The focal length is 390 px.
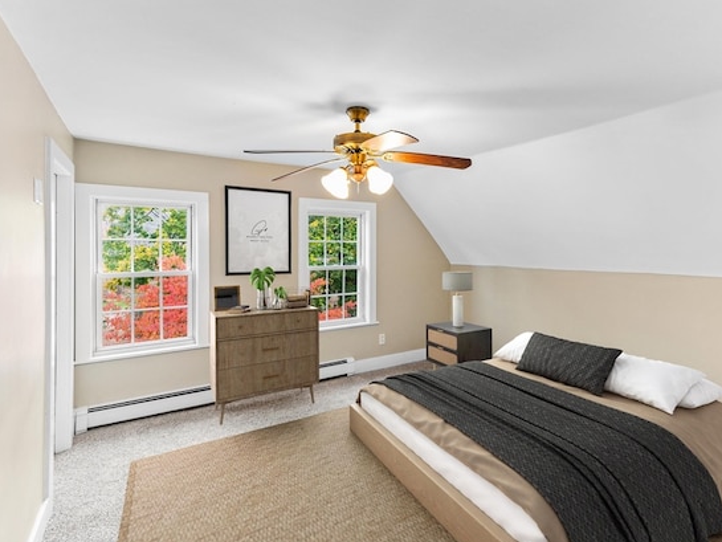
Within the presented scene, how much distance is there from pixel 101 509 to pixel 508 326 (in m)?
4.19

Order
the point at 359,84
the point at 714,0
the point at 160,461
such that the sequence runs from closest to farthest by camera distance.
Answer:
the point at 714,0 < the point at 359,84 < the point at 160,461

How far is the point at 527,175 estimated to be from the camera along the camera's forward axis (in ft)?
11.4

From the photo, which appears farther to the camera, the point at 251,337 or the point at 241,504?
the point at 251,337

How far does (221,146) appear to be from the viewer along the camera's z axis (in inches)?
137

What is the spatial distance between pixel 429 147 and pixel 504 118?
2.86 ft

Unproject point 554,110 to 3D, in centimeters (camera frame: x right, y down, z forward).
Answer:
(127, -105, 250)

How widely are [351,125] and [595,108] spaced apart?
164 cm

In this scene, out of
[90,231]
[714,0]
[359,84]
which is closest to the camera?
[714,0]

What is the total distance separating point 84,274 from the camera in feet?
11.0

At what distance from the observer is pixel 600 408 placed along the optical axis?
230cm

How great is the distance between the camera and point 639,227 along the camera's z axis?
10.2 feet

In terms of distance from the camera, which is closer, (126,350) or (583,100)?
(583,100)

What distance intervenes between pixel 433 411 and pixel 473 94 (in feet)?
6.43

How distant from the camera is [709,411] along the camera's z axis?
2.35 m

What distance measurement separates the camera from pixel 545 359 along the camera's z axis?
9.56 ft

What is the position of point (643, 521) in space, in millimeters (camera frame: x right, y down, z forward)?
(1233, 1091, 1646)

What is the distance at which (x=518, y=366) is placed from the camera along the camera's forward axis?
10.2 ft

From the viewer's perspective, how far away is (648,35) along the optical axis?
5.32 feet

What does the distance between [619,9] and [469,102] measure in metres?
1.01

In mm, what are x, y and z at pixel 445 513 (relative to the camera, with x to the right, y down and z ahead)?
(451, 1277, 2025)

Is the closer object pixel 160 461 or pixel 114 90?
pixel 114 90

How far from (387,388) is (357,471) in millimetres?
589
